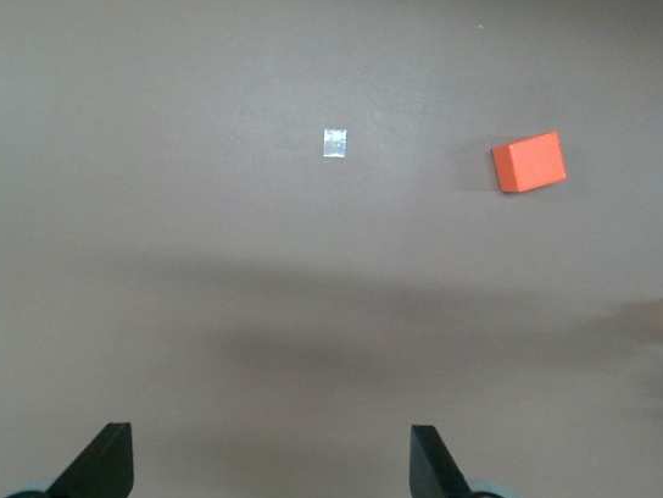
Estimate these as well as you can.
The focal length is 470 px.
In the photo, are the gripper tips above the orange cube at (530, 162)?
no
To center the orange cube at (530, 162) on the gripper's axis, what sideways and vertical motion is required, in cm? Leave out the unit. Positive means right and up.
(23.9, 12.9)
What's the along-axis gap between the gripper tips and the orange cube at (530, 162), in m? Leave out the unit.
0.320
